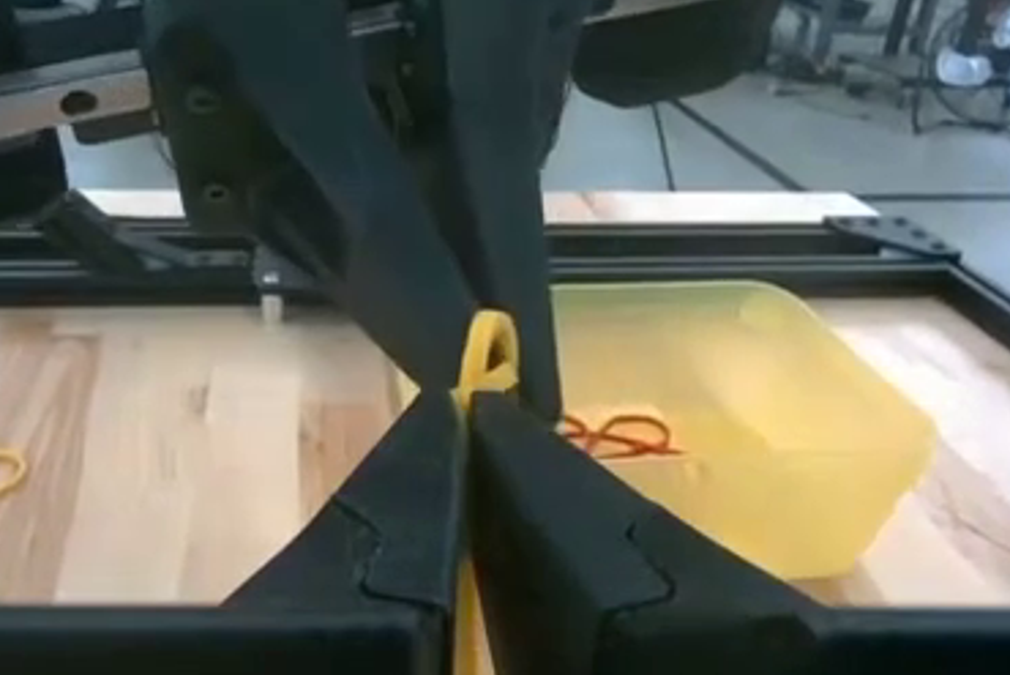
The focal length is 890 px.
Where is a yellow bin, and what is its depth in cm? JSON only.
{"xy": [711, 353], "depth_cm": 42.5}
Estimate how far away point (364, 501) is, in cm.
7.5
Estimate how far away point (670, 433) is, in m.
0.41
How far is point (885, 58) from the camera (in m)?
4.21
